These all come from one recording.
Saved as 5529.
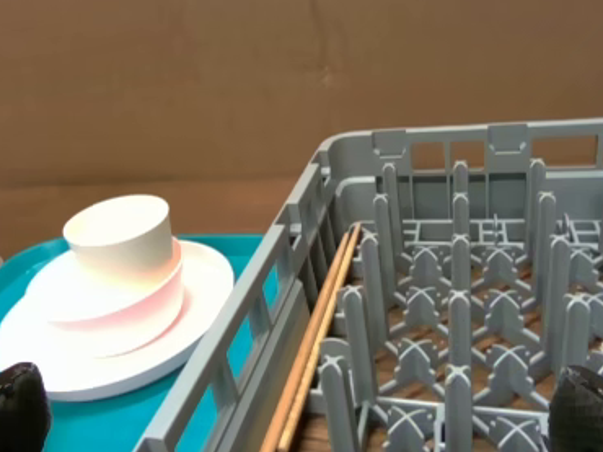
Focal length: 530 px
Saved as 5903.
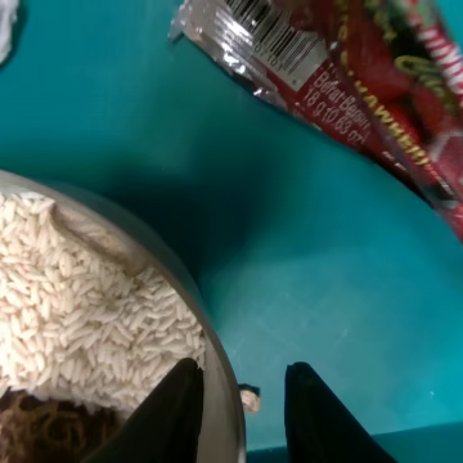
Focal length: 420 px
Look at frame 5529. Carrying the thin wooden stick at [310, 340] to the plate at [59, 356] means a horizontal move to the left in the frame.
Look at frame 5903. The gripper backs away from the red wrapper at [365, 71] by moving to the left.
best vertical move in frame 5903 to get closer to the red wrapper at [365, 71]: up
